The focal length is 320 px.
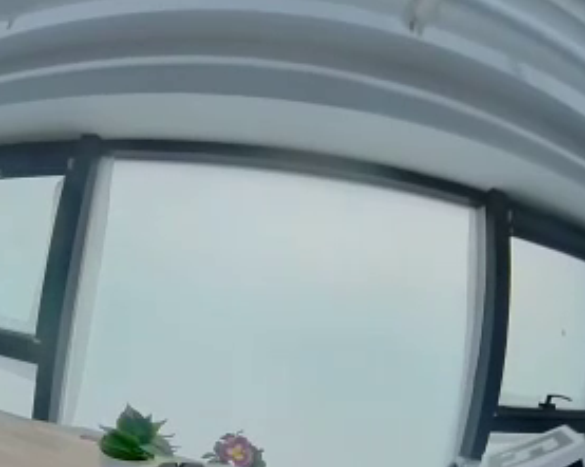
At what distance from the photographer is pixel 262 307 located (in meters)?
1.119

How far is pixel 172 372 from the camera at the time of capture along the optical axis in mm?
992

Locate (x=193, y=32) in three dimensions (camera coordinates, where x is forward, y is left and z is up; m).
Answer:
(0.987, 0.272, 0.674)

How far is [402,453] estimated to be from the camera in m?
1.077

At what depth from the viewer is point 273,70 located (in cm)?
102.3

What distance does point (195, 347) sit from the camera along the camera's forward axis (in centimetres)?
103.4

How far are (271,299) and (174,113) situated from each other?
0.715m

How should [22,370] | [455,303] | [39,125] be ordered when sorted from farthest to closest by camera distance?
[455,303] > [39,125] > [22,370]

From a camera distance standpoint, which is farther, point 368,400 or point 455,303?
point 455,303

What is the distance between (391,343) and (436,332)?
0.195m

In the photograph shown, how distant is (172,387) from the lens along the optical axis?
977 mm

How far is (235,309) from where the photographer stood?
109.9 cm

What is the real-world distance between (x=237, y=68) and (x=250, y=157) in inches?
12.87

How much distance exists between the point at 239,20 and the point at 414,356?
127.1 centimetres

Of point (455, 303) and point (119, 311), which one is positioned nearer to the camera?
point (119, 311)

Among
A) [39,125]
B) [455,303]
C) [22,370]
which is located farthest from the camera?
[455,303]

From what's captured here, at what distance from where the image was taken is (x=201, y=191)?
1200 mm

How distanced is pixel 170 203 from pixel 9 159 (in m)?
0.771

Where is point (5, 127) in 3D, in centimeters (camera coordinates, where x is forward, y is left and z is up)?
(95.7, 108.5, 51.3)

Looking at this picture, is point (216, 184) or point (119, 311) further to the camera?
point (216, 184)

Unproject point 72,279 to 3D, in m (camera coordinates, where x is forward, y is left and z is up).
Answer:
(0.949, 0.771, -0.139)

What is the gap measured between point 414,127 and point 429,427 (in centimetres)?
104.4

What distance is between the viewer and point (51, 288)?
2.942 ft
